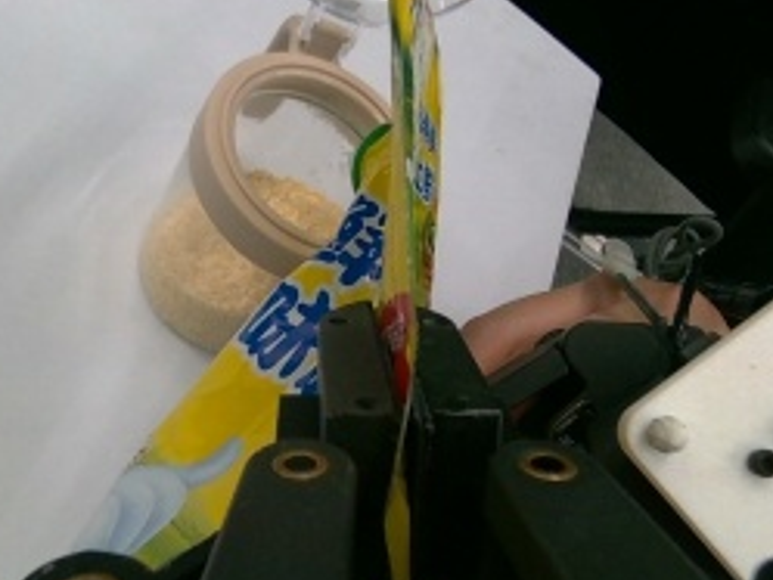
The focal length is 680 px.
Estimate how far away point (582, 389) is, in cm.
15.5
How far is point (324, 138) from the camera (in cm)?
24.5
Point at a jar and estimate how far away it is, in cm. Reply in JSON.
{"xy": [311, 107], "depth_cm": 23.8}
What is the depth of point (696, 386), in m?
0.10
